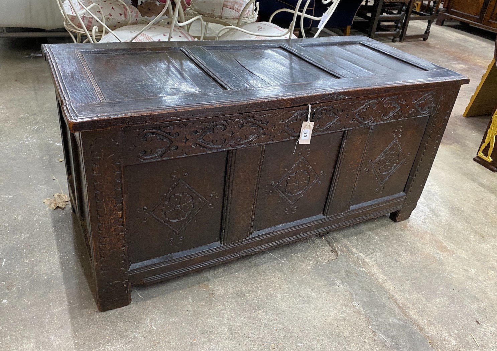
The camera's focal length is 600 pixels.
The carved oak coffer — how long is it?
120 cm
length the red and white fabric cushion at (147,34) please
38 cm
length the wooden chest lid at (221,78) please
125 cm
Work out whether the wooden chest lid at (221,78) or the red and white fabric cushion at (147,34) is the more distant one.
the red and white fabric cushion
What distance is there between the red and white fabric cushion at (147,34) and the carved oak coffer at (237,147)?
93 cm
